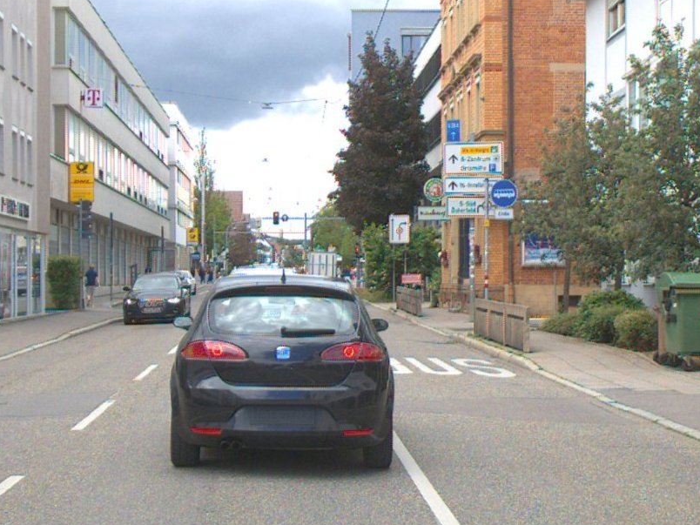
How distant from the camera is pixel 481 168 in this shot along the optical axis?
135 feet

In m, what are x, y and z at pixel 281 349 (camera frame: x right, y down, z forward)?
(-0.49, 0.60, 10.08)

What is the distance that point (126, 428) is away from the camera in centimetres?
1340

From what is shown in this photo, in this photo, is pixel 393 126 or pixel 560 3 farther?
pixel 393 126

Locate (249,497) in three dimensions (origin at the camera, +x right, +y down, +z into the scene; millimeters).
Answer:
(-672, 1498, 9393)

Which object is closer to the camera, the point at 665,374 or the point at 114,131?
the point at 665,374

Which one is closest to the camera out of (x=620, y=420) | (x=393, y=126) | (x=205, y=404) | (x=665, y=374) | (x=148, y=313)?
(x=205, y=404)

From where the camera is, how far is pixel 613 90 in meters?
34.4

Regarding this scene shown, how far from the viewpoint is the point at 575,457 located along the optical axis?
11698 millimetres

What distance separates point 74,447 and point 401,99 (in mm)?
59601

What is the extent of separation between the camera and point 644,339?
25.0 meters

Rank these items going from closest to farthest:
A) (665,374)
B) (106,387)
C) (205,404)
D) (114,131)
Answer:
(205,404)
(106,387)
(665,374)
(114,131)

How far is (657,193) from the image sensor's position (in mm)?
23520

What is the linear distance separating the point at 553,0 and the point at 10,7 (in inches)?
621

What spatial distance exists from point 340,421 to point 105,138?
64245mm

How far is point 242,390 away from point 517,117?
106ft

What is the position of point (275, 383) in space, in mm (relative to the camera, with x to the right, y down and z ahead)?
(-536, 824, 10048)

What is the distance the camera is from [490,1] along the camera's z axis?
41817 millimetres

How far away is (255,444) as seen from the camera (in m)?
10.1

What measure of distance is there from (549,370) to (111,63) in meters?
56.9

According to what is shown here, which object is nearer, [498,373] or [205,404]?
[205,404]

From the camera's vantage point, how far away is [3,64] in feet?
126

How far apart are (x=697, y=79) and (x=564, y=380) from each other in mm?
5639
